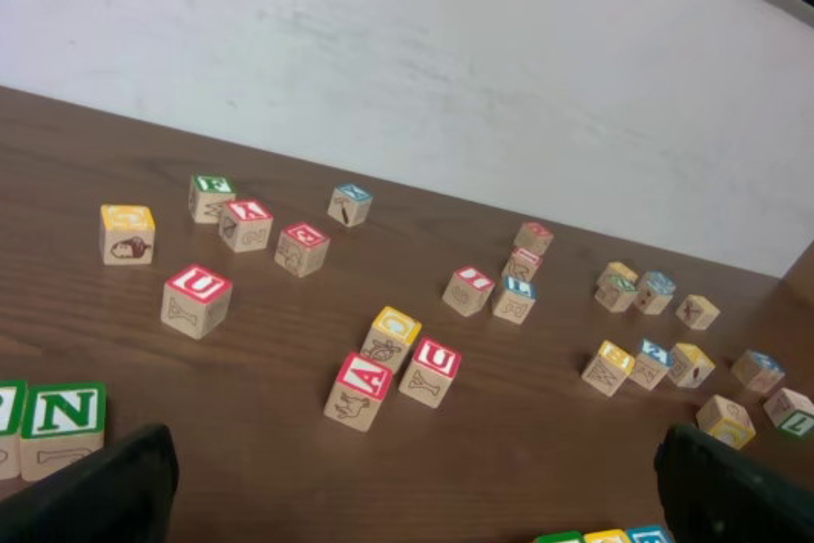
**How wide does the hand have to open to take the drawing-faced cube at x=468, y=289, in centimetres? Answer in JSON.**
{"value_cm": 3.6}

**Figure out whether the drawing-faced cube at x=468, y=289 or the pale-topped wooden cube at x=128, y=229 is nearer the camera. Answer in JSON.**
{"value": "pale-topped wooden cube"}

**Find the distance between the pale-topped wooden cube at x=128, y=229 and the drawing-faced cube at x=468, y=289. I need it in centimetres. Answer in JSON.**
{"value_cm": 26.5}

